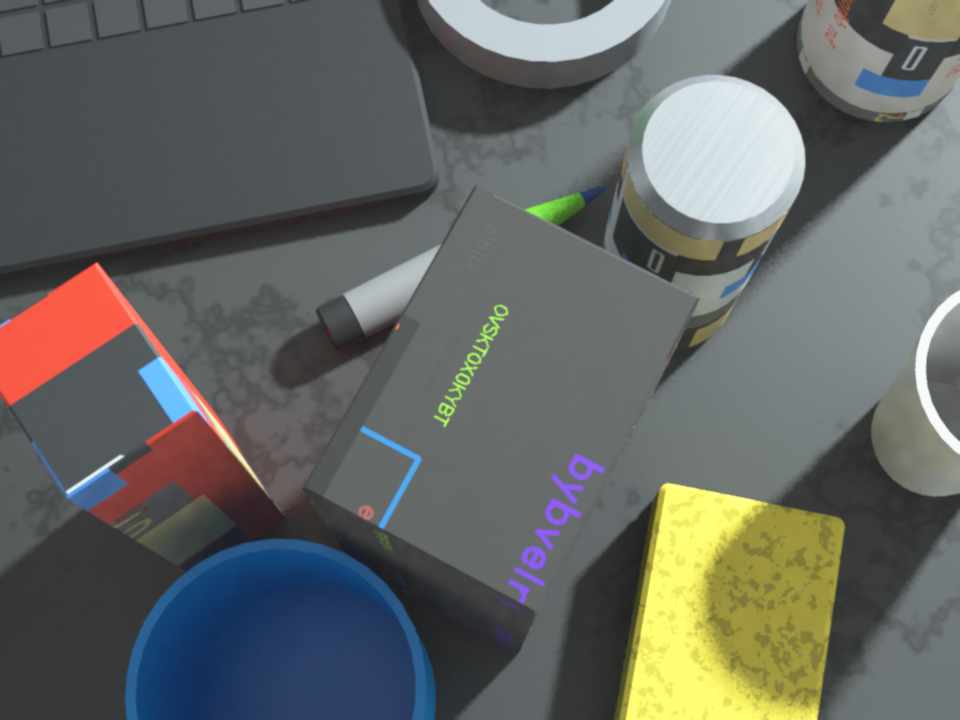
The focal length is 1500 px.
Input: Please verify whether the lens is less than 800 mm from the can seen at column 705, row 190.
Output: Yes.
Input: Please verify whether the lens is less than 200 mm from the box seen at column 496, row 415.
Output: No.
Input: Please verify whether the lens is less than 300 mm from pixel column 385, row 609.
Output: No.
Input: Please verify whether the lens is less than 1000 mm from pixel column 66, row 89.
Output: Yes.
